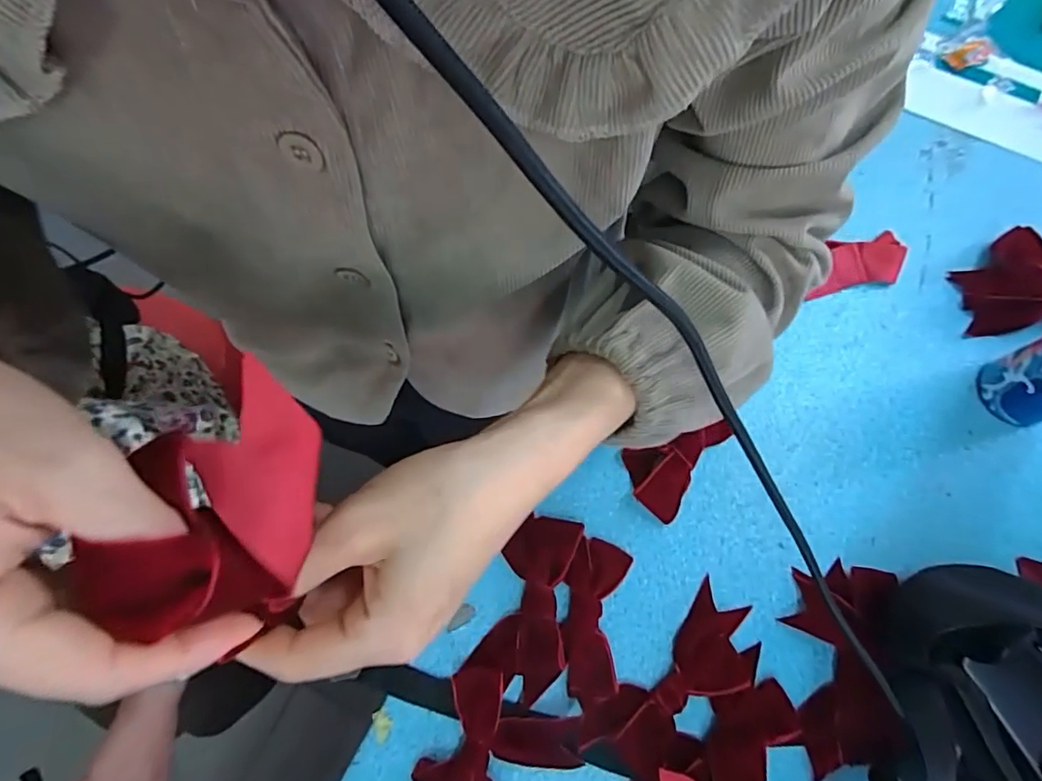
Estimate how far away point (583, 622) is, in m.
0.431
